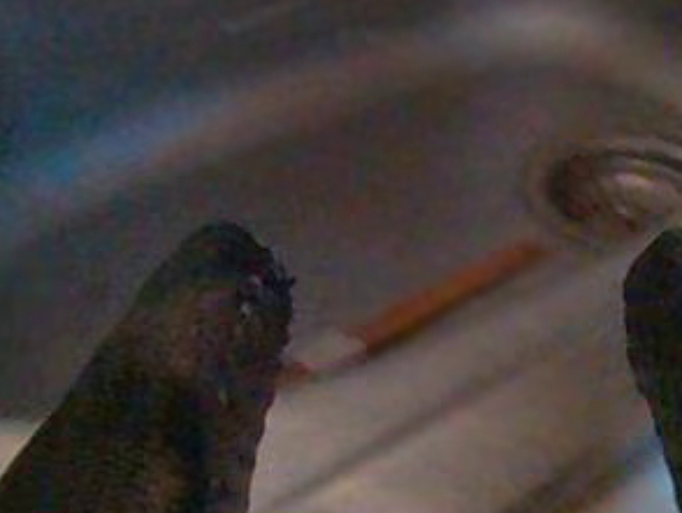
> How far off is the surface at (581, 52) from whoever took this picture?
21.2 inches.
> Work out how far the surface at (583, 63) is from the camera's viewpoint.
21.2 inches.
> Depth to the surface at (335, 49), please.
20.6 inches.
